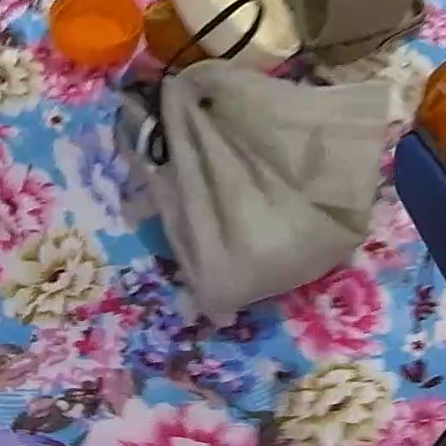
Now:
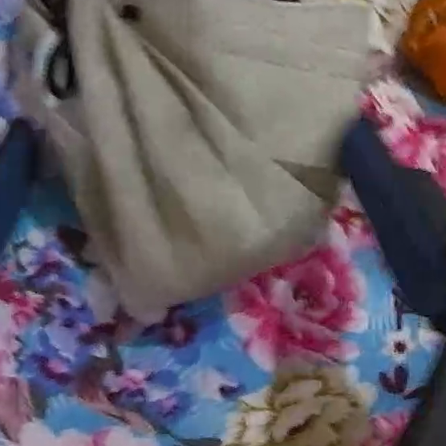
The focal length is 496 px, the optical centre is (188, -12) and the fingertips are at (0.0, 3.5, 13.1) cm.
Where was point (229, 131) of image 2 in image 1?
[280, 185]
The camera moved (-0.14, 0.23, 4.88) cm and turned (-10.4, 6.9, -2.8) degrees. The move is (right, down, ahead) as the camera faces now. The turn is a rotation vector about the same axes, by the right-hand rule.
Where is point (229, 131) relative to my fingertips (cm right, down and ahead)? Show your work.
Same point in image 1: (280, 185)
Lens distortion: too large to triangulate
Depth: about 10.7 cm
Right of the camera = (x - centre x) * depth / focal length = (229 - 188) * 10.7 / 496 = 0.9 cm
Down from the camera = (y - centre y) * depth / focal length = (131 - (-12)) * 10.7 / 496 = 3.1 cm
From the fingertips = (right, down, depth) - fingertips = (0.9, 3.1, 10.7) - (0.0, 3.5, 13.1) = (0.9, -0.4, -2.4) cm
Is that point where the fingertips would close? yes
